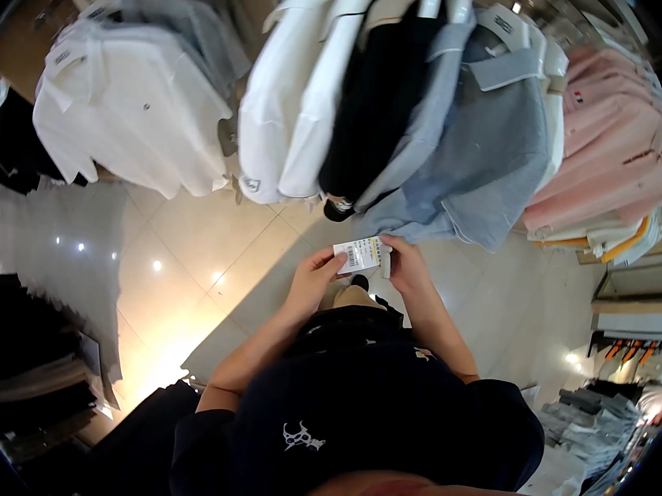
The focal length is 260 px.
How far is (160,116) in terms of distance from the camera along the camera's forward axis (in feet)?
1.398

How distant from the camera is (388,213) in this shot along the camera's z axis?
435mm

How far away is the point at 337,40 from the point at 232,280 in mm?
1253

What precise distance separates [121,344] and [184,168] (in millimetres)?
1348

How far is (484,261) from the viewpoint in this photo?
1.408 m

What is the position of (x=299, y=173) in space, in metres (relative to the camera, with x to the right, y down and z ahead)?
(-0.050, -0.119, 0.394)

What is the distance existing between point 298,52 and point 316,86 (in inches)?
1.87

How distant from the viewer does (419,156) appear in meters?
0.317

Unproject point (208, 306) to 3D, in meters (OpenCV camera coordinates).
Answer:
(-0.676, 0.333, 1.266)

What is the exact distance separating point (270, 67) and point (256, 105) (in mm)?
49

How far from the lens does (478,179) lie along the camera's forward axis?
0.395 metres

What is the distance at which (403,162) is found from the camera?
0.331 m

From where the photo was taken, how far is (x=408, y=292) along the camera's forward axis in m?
0.381

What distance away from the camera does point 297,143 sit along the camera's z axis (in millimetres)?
322

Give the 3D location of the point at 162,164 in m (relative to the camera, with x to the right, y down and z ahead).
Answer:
(-0.510, -0.247, 0.613)

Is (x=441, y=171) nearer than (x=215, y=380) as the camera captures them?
No

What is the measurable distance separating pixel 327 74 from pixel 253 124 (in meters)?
0.111

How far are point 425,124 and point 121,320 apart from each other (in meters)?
1.827

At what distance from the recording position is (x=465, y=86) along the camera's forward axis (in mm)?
311
